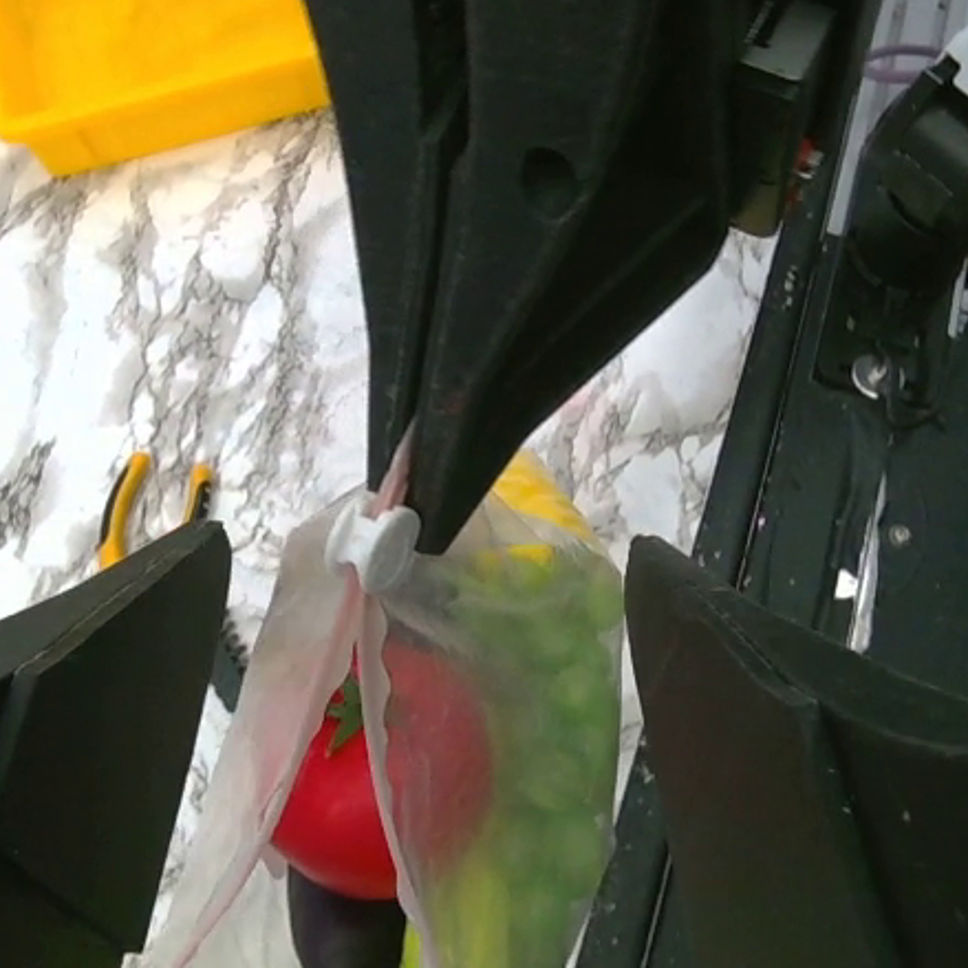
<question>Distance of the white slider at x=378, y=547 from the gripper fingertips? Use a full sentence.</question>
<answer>The white slider at x=378, y=547 sits 0.8 centimeters from the gripper's fingertips.</answer>
